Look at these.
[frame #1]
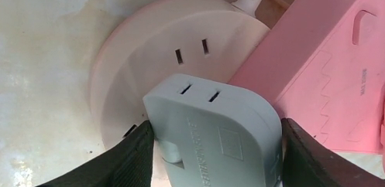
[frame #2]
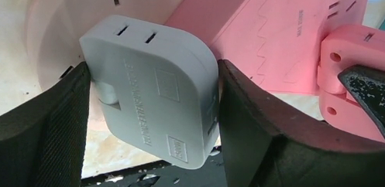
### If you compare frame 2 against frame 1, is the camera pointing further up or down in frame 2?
down

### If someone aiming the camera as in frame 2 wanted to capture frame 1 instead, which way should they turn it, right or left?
left

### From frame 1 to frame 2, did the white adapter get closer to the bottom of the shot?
no

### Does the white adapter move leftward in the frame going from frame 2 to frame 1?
no

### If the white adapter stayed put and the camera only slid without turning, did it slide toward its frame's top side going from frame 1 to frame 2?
no

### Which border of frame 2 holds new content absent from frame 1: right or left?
right

